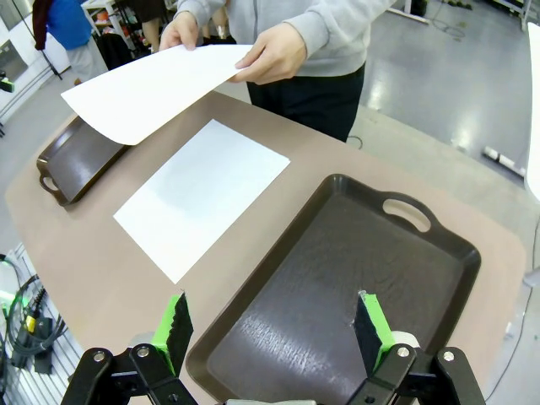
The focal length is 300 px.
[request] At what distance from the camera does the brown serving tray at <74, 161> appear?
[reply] About 658 mm from the camera.
